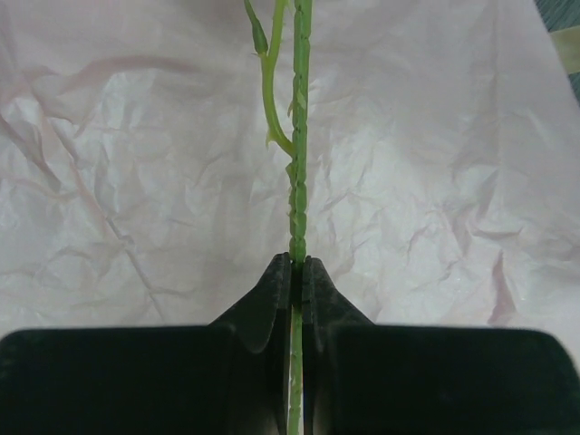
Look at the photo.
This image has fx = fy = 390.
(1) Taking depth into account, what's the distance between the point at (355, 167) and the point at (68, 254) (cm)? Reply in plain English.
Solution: Around 16.3 centimetres.
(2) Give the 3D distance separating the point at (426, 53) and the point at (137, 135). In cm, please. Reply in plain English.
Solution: I get 16.5 centimetres.
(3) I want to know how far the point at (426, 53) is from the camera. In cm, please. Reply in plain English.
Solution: Roughly 21.6 centimetres.
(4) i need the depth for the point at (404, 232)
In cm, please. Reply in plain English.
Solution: Approximately 22.4 centimetres.
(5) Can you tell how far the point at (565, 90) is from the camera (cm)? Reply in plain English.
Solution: About 21.3 centimetres from the camera.
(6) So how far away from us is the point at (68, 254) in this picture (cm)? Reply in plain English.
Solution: 21.2 centimetres from the camera.
